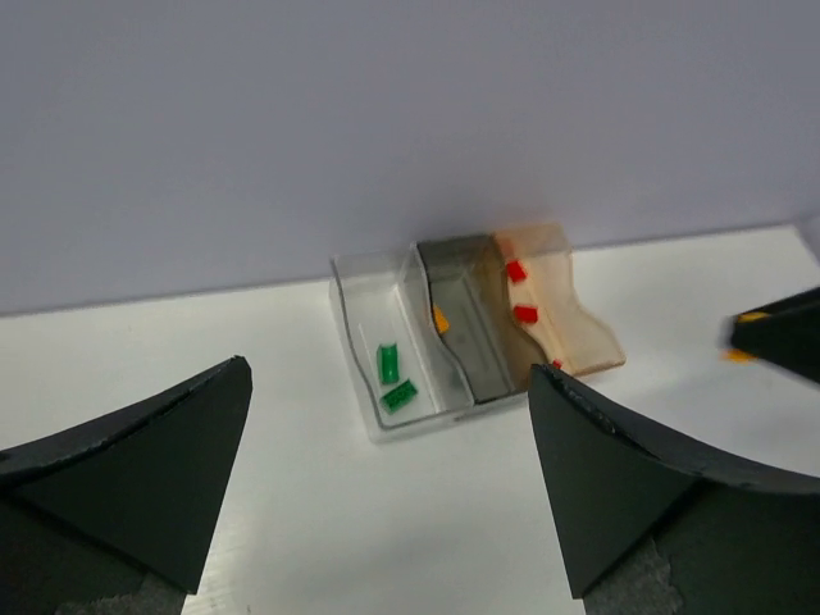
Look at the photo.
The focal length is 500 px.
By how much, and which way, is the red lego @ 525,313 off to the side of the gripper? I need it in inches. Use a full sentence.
The side offset from the fingertips to the red lego @ 525,313 works out to 4.9 inches to the right.
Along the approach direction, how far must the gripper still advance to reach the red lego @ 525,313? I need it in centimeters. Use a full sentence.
The gripper's remaining advance to be level with the red lego @ 525,313 is 25.3 centimeters.
